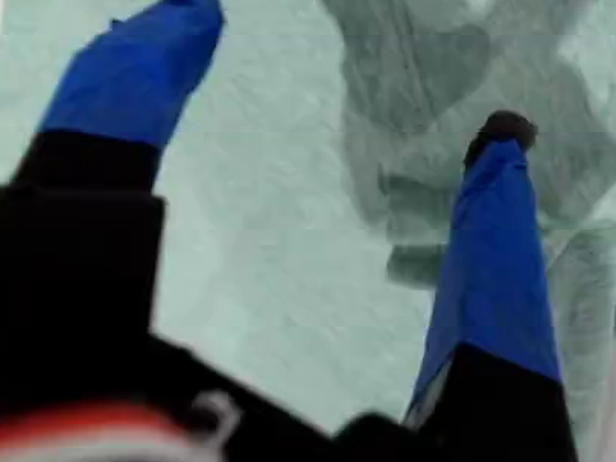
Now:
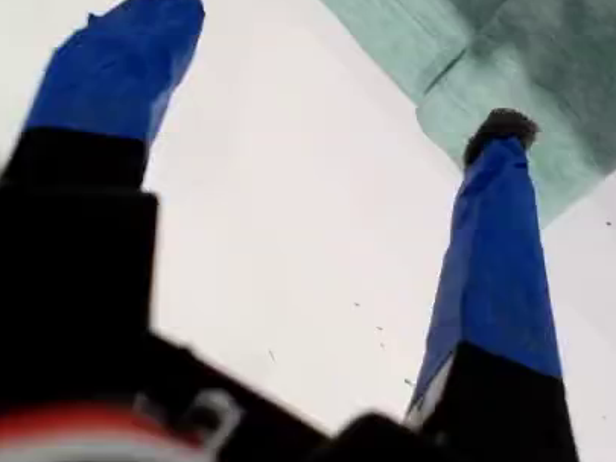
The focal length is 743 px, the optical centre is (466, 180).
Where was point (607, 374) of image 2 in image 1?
out of view
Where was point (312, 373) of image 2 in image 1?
out of view
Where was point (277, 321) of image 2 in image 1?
out of view
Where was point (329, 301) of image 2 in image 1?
out of view
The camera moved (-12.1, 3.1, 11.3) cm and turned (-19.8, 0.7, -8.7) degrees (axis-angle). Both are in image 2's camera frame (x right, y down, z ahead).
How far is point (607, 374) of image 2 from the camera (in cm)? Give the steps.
Match in image 1: out of view, so can't triangulate
Depth by eye ≈ 25.6 cm
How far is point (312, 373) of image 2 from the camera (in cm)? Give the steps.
Match in image 1: out of view, so can't triangulate
Depth by eye ≈ 34.7 cm
